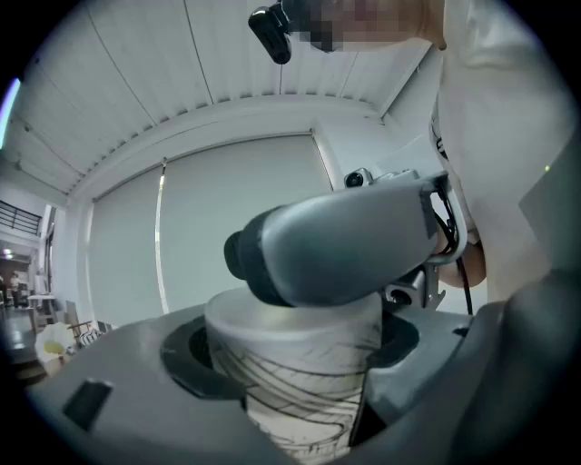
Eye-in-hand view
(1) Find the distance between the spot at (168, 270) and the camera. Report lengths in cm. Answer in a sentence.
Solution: The distance from the camera to the spot at (168, 270) is 97.0 cm.
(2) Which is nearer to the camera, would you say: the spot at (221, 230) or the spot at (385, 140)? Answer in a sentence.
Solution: Out of the spot at (221, 230) and the spot at (385, 140), closest to the camera is the spot at (221, 230).
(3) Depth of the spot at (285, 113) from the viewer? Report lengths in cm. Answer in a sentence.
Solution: Measured from the camera, the spot at (285, 113) is 122.4 cm away.
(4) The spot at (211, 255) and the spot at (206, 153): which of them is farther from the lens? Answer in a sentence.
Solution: Between the spot at (206, 153) and the spot at (211, 255), the one that lies farther from the camera is the spot at (206, 153).
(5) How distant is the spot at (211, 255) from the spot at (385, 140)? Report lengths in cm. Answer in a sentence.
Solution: The distance separating the spot at (385, 140) and the spot at (211, 255) is roughly 228.6 cm.
